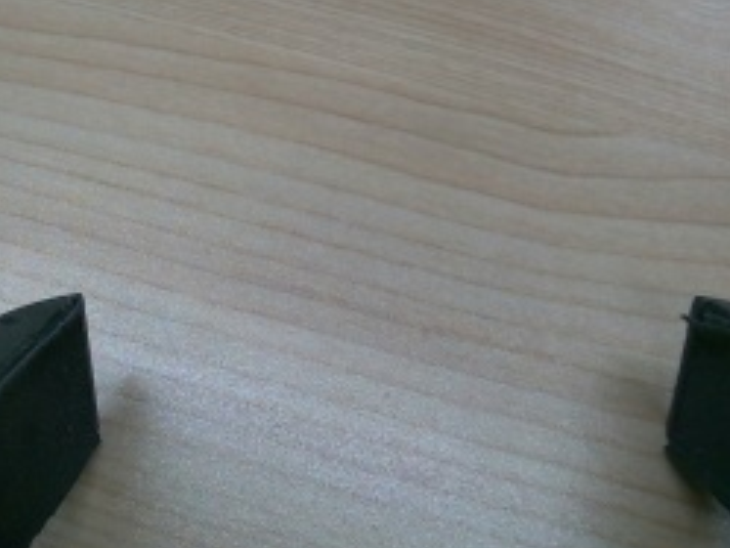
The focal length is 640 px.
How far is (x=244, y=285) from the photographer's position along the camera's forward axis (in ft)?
0.36

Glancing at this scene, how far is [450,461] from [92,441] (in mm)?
53

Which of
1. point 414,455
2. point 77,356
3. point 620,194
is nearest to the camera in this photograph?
point 77,356

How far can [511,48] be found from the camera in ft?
0.45

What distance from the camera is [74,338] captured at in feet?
0.25

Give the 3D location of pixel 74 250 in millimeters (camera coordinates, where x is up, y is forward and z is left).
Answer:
(4, 110, 52)

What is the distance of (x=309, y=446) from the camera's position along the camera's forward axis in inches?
3.84

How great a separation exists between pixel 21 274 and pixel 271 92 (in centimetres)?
5.9

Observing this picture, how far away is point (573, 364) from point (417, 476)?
3.2 centimetres

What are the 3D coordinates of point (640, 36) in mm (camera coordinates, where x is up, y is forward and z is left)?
(51, 140, -59)

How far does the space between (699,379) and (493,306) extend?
36 millimetres

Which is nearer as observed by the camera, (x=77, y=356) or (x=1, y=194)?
(x=77, y=356)

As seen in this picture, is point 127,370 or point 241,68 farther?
point 241,68

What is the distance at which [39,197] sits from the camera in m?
0.12

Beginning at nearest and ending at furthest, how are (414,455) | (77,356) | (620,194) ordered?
(77,356)
(414,455)
(620,194)

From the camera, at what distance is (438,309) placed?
0.358 ft

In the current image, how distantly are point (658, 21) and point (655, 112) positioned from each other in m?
0.03

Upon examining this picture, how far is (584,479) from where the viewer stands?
0.10 m

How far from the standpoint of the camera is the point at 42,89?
4.99 inches

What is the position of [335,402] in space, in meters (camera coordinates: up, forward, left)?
(-0.020, 0.101, 0.005)

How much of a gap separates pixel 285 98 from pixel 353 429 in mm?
68

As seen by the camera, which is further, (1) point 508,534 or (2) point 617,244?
(2) point 617,244

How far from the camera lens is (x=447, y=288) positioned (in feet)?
0.36
